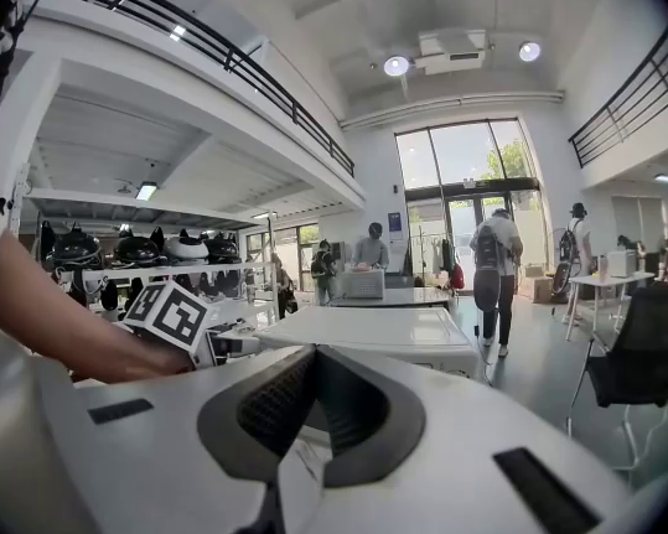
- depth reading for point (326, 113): 392 centimeters
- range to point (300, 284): 621 centimeters
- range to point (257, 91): 176 centimeters
